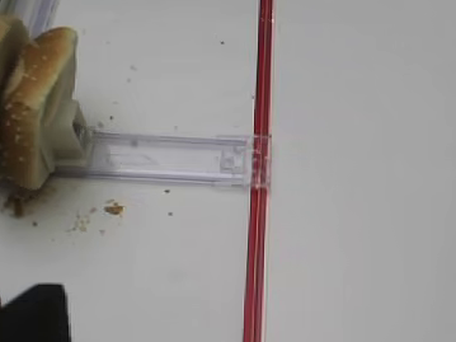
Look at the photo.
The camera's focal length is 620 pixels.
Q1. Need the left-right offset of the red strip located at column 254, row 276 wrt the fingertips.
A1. 16mm left

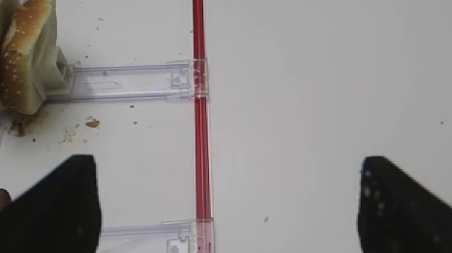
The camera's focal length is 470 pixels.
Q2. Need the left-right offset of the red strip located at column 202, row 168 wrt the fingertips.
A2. 19mm left

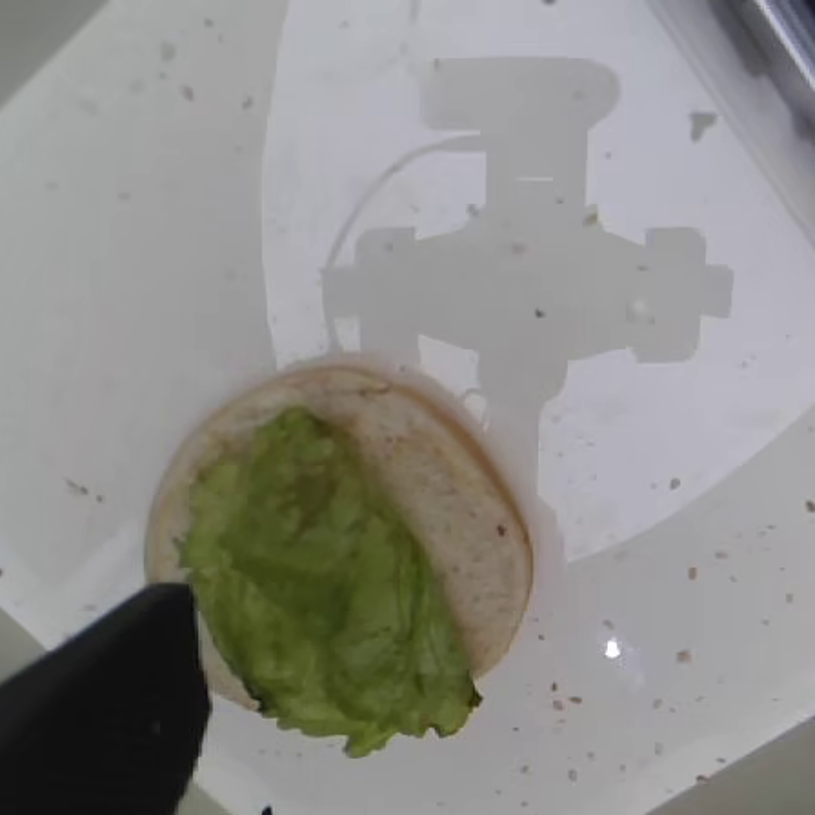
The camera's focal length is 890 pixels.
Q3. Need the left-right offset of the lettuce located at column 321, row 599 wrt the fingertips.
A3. 42mm left

